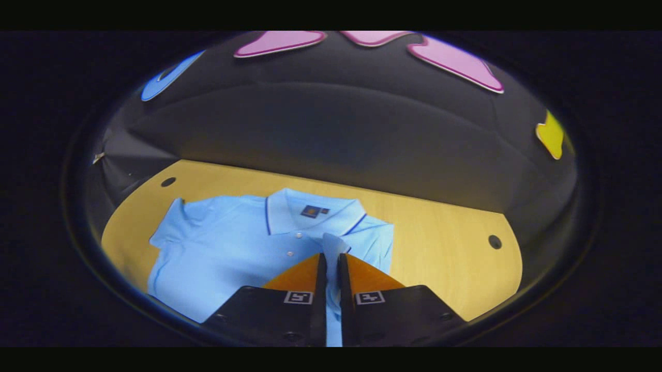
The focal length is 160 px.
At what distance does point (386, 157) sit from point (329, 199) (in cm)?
14.1

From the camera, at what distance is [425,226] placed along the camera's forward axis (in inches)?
11.00

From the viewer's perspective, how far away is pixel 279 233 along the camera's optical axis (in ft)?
0.771

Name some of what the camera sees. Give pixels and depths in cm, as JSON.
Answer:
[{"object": "light blue short-sleeved polo shirt", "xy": [222, 248], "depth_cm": 18.9}, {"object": "yellow wooden table", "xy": [445, 248], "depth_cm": 23.5}]

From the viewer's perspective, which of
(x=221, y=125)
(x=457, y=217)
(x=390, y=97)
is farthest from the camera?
(x=457, y=217)

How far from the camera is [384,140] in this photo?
0.701ft

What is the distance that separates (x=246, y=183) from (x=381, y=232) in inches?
12.20

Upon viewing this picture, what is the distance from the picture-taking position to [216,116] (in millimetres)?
189

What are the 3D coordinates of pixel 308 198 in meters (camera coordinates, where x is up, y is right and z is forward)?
(0.000, -0.045, 0.308)

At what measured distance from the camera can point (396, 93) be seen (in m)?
0.133

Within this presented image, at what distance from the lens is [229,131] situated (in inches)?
9.14

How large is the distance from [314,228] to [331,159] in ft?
0.467

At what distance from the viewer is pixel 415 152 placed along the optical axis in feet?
0.713

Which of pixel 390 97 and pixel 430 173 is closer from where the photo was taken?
pixel 390 97

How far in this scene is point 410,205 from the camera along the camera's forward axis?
0.323m

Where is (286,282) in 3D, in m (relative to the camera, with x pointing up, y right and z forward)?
(-0.063, -0.029, 0.085)

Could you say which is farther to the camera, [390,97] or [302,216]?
[302,216]

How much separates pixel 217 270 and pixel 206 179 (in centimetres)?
29.4
